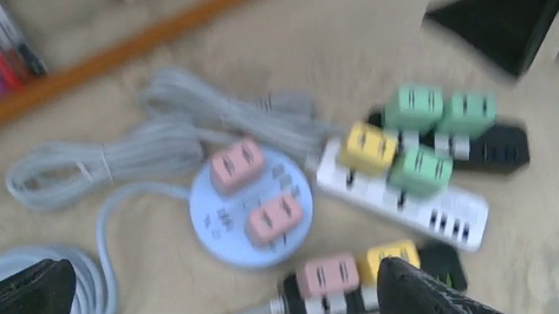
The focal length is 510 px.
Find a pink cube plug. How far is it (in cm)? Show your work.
Location: (236, 162)
Opposite edges: (212, 180), (262, 153)
Size in pixels = √((262 − 212)² + (180 − 153)²) = 57 px
Real size ≈ 4.5 cm
Distance from the camera = focal length × real size ÷ size in pixels = 510 × 4.5 ÷ 57 = 40.3 cm
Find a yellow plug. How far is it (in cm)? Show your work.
Location: (365, 155)
Opposite edges: (346, 139), (393, 162)
Size in pixels = √((393 − 346)² + (162 − 139)²) = 52 px
Real size ≈ 4.2 cm
Distance from the camera = focal length × real size ÷ size in pixels = 510 × 4.2 ÷ 52 = 41.2 cm
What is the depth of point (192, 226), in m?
0.462
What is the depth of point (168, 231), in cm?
45.8
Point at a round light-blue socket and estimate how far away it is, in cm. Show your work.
Location: (219, 214)
Opposite edges: (194, 228), (310, 192)
Size in pixels = √((310 − 194)² + (228 − 192)²) = 121 px
Real size ≈ 10.7 cm
Distance from the camera = focal length × real size ÷ size in pixels = 510 × 10.7 ÷ 121 = 45.1 cm
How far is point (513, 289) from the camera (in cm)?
47.0
